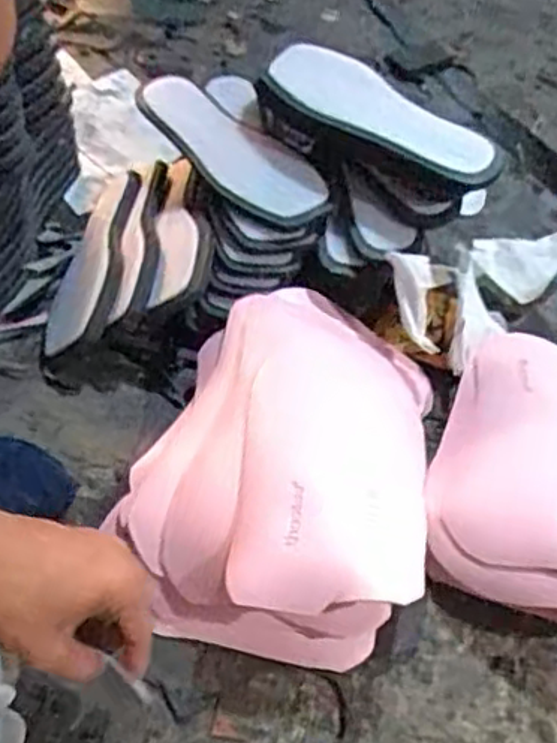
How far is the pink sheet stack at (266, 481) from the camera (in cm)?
65.1
